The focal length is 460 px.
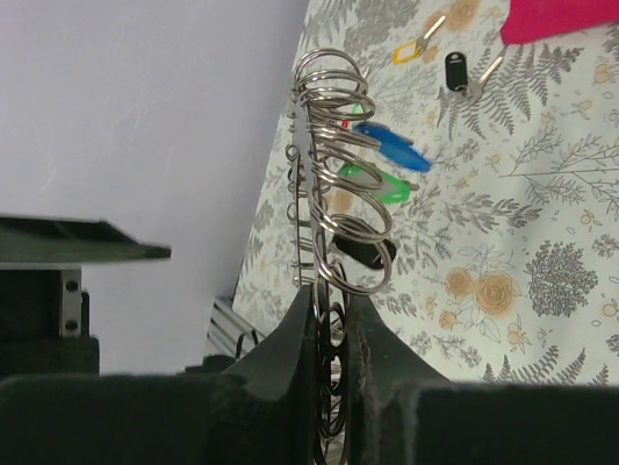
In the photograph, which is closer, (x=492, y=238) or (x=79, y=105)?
(x=492, y=238)

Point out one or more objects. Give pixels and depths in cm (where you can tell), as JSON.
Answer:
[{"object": "ring", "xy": [331, 174]}, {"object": "black-tagged key", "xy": [456, 71], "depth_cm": 47.3}, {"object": "yellow key", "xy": [410, 52], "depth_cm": 55.0}]

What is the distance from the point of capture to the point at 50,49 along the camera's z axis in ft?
2.227

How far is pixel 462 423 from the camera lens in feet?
0.121

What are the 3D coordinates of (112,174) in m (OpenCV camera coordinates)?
(-0.319, -0.093, 0.754)

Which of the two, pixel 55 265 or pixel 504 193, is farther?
pixel 504 193

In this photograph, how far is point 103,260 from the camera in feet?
0.612

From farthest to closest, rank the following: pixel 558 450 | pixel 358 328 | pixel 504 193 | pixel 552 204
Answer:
pixel 504 193
pixel 552 204
pixel 358 328
pixel 558 450

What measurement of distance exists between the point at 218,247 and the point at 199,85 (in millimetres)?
292

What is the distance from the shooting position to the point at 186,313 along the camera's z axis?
34.19 inches

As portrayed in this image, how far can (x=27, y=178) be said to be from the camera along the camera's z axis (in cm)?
69.6

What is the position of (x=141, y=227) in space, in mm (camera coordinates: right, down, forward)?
(-287, -9, 795)

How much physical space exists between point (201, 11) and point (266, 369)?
817 millimetres

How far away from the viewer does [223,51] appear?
80.7 cm

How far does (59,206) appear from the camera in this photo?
0.725 meters

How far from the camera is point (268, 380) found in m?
0.073

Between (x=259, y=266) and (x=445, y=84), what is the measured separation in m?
0.425

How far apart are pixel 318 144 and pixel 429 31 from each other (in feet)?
1.575
